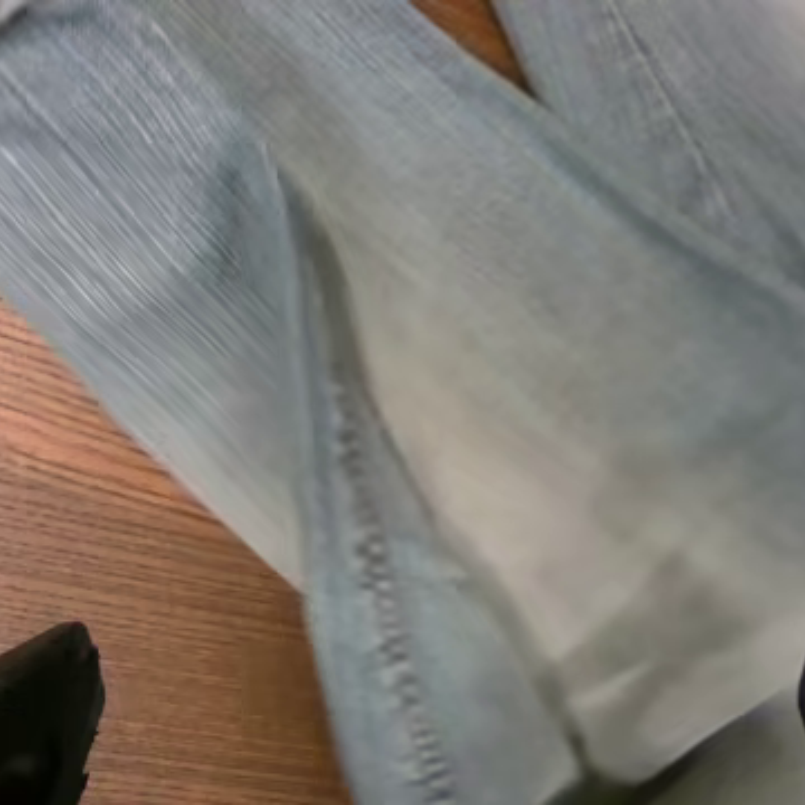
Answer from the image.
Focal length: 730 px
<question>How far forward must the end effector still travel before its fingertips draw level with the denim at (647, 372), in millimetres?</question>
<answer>Approx. 141 mm</answer>
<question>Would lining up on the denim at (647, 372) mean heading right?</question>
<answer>Yes</answer>
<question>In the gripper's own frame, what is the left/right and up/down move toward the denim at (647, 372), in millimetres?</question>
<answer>61 mm to the right, 20 mm down</answer>
